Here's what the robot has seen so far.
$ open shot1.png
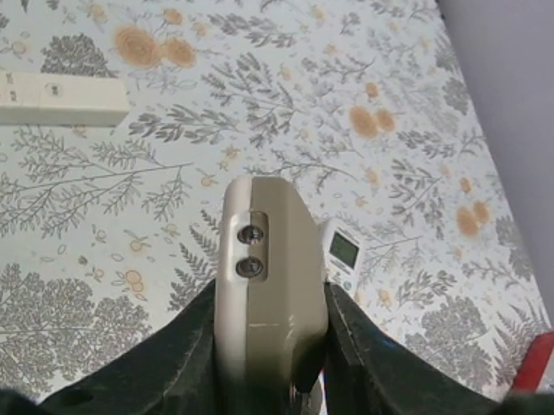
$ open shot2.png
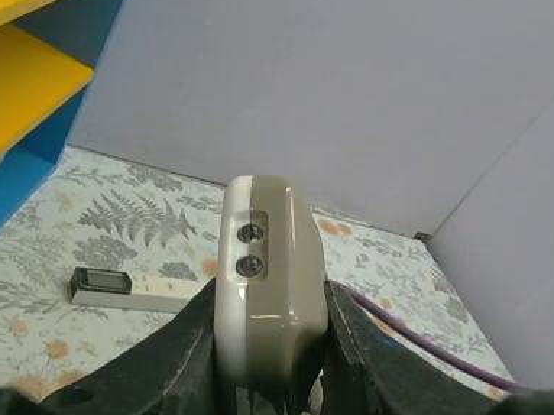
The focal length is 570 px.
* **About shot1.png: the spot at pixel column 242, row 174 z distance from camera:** 19.6 inches.
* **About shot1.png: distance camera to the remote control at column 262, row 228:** 4.5 inches.
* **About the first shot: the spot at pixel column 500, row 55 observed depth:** 32.3 inches.
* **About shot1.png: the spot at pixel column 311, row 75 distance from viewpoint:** 23.8 inches.
